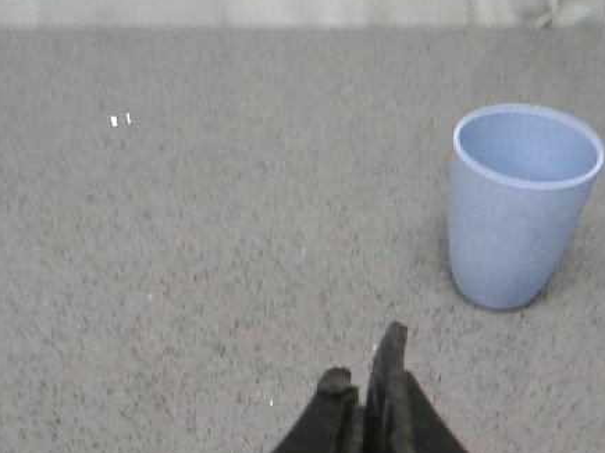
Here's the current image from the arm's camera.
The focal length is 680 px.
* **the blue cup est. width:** 6.8 cm.
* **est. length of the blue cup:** 11.8 cm.
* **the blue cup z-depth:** 40.7 cm.
